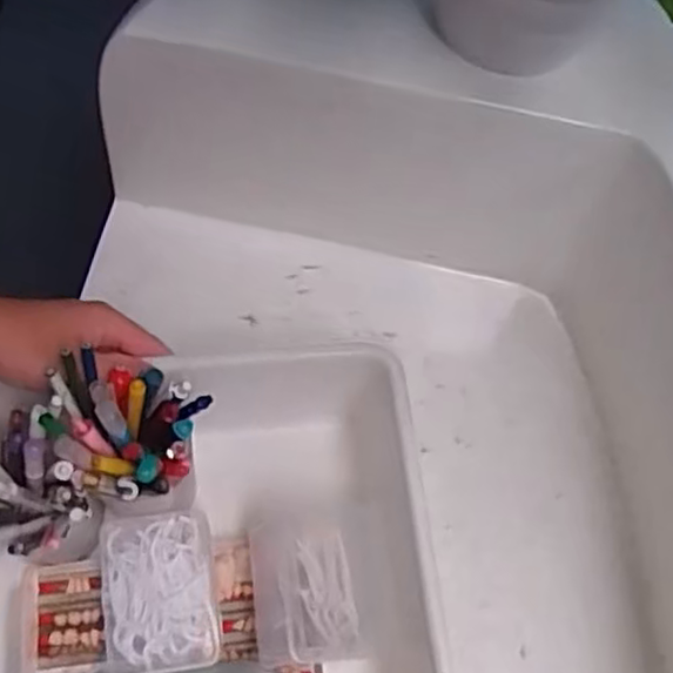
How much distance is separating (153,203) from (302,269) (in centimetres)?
15.1

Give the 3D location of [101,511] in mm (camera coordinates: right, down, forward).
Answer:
(-170, 126, 570)

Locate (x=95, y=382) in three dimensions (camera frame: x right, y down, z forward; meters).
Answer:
(-0.150, 0.028, 0.492)

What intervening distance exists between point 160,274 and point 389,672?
1.231 feet

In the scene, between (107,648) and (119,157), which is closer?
(107,648)

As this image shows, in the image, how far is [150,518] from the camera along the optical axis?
568 mm

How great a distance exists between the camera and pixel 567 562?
0.626 metres

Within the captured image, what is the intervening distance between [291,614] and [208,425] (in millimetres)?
157

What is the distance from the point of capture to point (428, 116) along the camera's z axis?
57.6 centimetres

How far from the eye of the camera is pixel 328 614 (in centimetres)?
56.7

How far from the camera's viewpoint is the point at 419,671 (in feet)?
1.818

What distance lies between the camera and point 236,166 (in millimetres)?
679

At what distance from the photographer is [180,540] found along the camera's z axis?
0.563m

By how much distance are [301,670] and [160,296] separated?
1.073 feet

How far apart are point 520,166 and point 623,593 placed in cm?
33.4

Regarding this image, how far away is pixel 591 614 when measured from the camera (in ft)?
2.005

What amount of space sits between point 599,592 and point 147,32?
0.534 metres

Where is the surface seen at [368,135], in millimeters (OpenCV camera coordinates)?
(23, -153, 611)

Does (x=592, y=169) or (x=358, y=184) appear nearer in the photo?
(x=592, y=169)

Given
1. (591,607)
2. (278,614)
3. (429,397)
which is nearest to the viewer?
(278,614)

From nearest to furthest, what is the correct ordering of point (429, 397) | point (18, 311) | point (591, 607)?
point (18, 311), point (591, 607), point (429, 397)

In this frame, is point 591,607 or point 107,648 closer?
point 107,648

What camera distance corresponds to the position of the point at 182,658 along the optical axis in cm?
54.3
